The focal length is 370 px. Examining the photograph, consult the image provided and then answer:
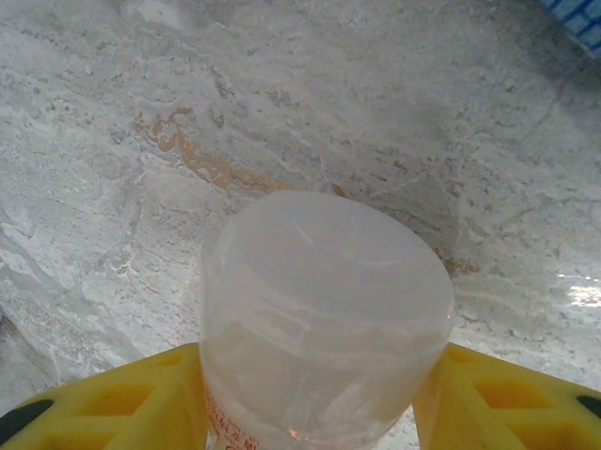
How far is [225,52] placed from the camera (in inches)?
4.45

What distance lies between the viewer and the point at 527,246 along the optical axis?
96 mm

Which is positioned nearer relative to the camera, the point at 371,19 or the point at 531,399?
the point at 531,399

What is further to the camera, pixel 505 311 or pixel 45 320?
pixel 45 320

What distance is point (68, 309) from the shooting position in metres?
0.190

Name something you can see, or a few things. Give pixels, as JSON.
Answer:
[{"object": "clear bottle", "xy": [324, 309]}]

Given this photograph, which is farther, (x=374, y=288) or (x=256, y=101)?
(x=256, y=101)

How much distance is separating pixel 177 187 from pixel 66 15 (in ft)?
0.245

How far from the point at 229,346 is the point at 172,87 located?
9.0cm

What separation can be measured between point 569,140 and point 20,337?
0.284 m

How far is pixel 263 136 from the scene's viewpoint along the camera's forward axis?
11.6 cm

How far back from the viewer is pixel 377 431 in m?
0.083

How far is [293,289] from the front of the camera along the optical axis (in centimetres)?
8.5

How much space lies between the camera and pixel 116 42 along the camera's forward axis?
0.128 m

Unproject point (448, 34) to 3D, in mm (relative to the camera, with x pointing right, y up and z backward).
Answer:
(35, 47, -89)

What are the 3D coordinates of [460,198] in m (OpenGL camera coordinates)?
(0.042, 0.007, -0.099)

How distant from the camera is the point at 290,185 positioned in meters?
0.118

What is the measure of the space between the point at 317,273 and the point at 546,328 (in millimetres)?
67
